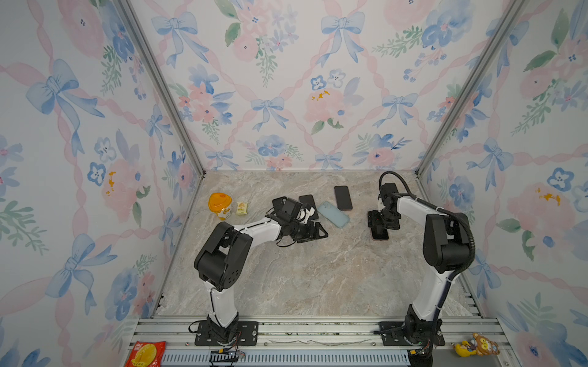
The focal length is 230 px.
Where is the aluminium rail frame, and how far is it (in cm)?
(326, 341), 74.5 cm
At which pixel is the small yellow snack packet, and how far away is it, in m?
(241, 208), 1.064 m
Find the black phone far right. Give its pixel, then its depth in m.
(344, 202), 1.097 m
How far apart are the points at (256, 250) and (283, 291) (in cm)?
19.9
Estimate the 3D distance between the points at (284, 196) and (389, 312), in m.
0.65
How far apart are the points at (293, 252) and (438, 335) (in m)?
0.57
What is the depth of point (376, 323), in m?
0.79
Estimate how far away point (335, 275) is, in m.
0.89
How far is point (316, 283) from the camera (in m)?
0.87
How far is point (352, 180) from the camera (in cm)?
120.3
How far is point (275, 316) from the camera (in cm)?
80.3
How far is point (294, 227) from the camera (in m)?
0.81
